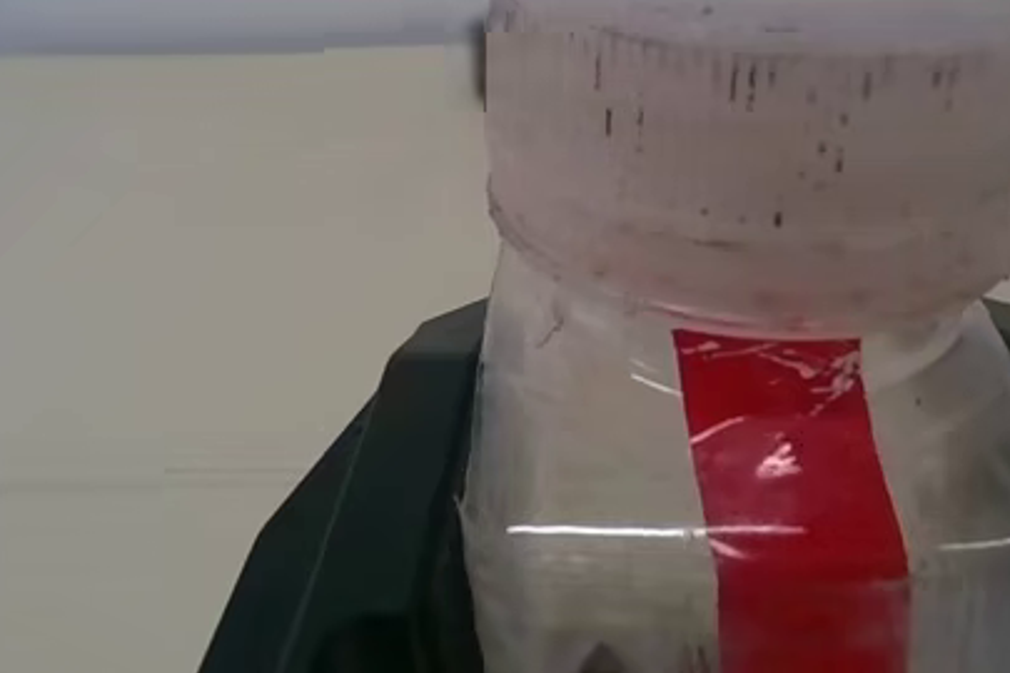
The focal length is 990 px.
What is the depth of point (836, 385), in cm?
6.4
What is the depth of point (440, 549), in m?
0.061
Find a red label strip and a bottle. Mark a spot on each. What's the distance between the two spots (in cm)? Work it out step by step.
Red label strip: pixel (811, 562), depth ≈ 5.8 cm
Bottle: pixel (779, 519), depth ≈ 6.0 cm
Gap in the image plane ≈ 0.3 cm
Depth gap = 6.0 - 5.8 = 0.2 cm
Total distance = √(gap in the image plane² + depth gap²) = √(0.3² + 0.2²) = 0.4 cm
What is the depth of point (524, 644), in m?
0.063
